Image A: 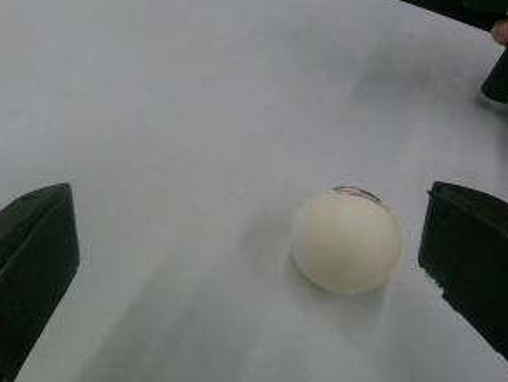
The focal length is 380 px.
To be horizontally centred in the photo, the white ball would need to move left.
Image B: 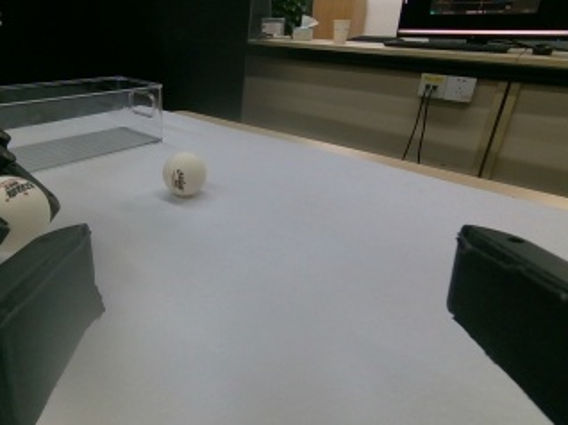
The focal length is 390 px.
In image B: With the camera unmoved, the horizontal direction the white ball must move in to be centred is right.
